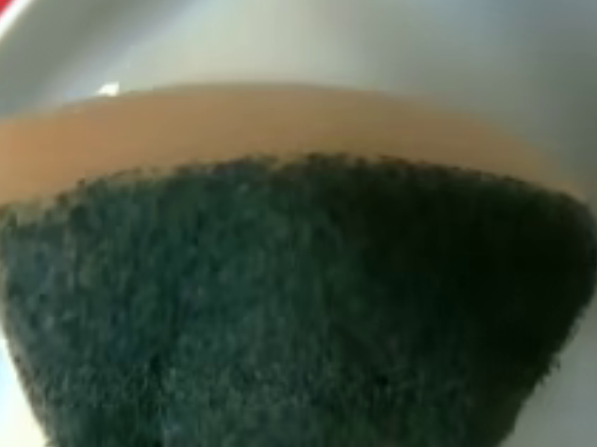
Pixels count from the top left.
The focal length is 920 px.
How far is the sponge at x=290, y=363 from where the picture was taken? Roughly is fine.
8 cm, roughly.
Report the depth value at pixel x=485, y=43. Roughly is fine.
Approximately 12 cm.
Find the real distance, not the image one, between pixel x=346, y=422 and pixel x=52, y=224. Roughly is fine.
~3 cm
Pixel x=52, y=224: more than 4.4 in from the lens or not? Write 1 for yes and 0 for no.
0
